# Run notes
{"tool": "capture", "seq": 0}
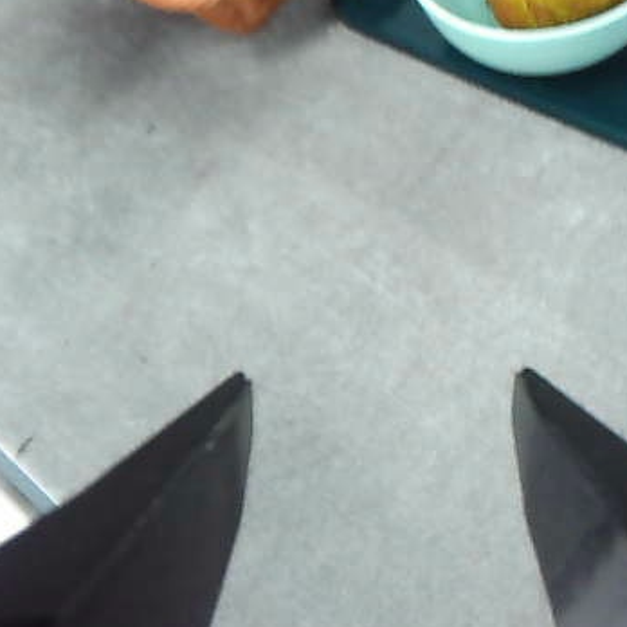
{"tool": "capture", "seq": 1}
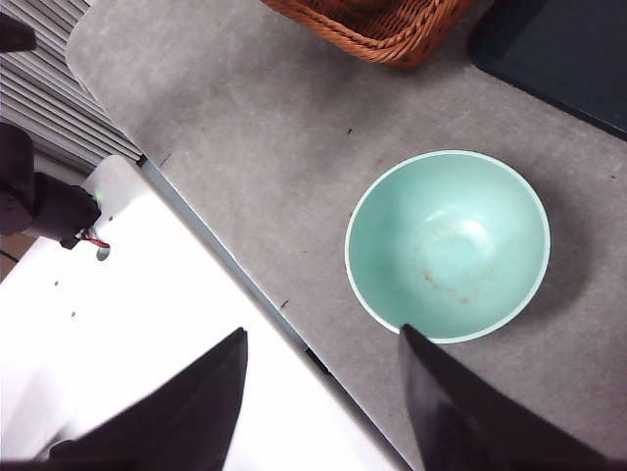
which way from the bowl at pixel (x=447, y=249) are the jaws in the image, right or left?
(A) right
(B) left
B
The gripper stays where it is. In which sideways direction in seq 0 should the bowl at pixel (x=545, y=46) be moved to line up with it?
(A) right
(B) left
B
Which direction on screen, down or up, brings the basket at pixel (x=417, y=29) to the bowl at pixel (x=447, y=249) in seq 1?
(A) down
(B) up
A
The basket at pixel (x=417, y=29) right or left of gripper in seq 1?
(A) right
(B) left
A
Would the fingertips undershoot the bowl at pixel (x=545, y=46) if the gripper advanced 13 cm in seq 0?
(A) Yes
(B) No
A
